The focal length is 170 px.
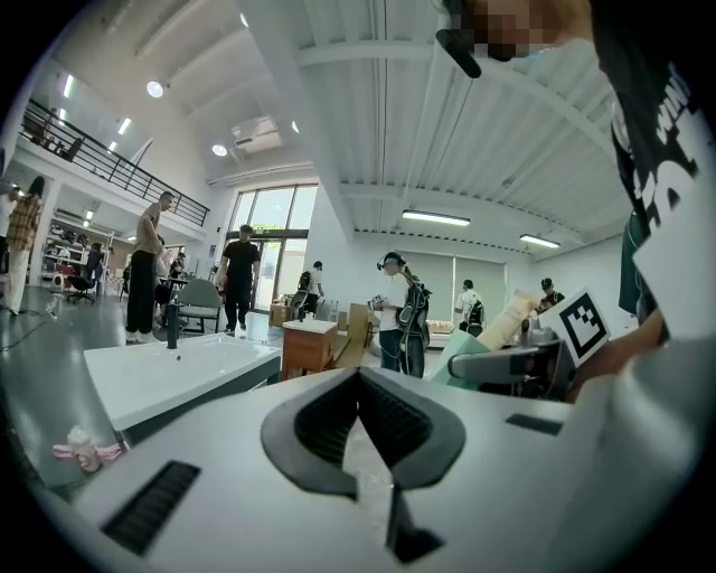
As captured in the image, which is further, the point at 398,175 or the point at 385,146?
the point at 398,175

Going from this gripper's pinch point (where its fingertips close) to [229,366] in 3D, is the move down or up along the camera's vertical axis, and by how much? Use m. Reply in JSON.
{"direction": "down", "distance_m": 0.230}

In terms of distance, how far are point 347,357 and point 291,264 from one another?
3207 millimetres

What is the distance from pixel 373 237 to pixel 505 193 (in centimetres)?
304.3

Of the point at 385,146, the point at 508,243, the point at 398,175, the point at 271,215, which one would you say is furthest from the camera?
the point at 271,215

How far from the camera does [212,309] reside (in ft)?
5.235

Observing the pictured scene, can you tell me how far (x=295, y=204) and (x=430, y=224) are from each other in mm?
3921

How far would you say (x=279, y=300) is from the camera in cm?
400.2

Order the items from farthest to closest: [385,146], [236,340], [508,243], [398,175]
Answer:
[508,243], [398,175], [385,146], [236,340]

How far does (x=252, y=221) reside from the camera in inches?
192.38

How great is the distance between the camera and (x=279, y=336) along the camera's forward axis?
2.771m

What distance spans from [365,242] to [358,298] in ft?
4.799

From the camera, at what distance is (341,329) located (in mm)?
4068

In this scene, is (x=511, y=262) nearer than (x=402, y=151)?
No

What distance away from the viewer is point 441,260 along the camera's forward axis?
430.4 cm

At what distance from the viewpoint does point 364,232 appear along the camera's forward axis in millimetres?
4325

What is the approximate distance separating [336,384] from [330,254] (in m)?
4.383

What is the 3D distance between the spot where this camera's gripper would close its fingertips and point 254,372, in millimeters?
663

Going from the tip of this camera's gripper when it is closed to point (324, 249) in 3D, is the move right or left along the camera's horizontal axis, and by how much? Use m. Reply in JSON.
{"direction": "left", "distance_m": 0.874}

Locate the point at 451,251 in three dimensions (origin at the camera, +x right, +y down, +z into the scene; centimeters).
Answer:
(253.1, -91.4, 419.1)

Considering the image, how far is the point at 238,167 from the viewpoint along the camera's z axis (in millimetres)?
4236

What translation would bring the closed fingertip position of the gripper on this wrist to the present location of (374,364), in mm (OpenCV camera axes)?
(269, 1299, 2598)

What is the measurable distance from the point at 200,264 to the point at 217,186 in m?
3.042

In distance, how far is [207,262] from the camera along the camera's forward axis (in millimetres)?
4611

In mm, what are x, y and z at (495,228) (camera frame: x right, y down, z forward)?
(3152, -1292, 3154)

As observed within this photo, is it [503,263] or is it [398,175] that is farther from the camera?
[503,263]

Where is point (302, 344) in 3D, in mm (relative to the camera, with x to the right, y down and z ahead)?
(-500, 537, 1440)
